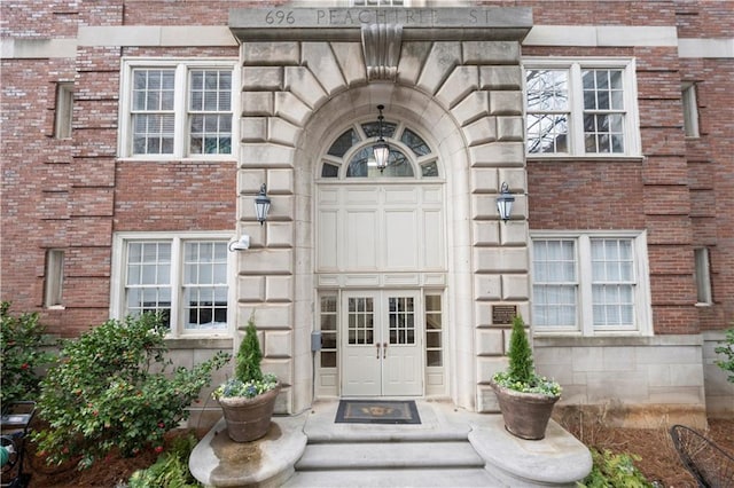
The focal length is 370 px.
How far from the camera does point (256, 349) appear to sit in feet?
21.4

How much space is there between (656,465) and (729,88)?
29.7 feet

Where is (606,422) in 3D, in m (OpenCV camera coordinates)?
(4.96, 3.70, 7.61)

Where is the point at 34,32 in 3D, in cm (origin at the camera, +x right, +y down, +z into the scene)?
(-799, -509, 882)

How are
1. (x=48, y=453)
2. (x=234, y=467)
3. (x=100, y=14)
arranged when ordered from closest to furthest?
(x=234, y=467) → (x=48, y=453) → (x=100, y=14)

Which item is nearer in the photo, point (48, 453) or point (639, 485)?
point (639, 485)

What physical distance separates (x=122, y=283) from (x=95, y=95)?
416 centimetres

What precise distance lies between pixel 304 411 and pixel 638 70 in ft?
34.0

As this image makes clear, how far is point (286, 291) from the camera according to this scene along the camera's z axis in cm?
723

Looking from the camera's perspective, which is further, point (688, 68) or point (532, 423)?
point (688, 68)

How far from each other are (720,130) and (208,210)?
12341 mm

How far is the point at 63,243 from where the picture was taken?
8562mm

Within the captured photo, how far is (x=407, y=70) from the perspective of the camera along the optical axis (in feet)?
24.9

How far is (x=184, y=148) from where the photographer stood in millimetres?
7984

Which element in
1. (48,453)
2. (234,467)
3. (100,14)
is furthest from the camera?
(100,14)

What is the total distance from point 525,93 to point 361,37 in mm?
3886

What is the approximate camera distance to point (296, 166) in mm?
7621

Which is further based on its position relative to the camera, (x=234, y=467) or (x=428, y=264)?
(x=428, y=264)

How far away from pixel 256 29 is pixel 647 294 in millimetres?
9973

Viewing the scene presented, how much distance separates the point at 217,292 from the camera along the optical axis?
7.93 m

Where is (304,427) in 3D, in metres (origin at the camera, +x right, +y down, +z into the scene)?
(-1.12, 3.31, 6.58)

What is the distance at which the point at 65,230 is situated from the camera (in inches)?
338

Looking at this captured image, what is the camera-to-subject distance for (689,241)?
8016mm
